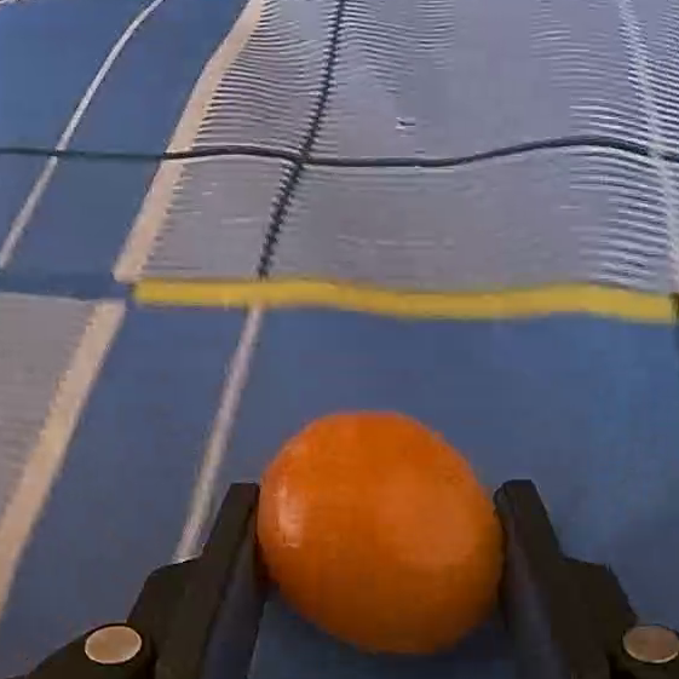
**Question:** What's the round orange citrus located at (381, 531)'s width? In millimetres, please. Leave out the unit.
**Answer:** 39

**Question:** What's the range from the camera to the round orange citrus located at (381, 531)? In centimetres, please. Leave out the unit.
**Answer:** 9.8

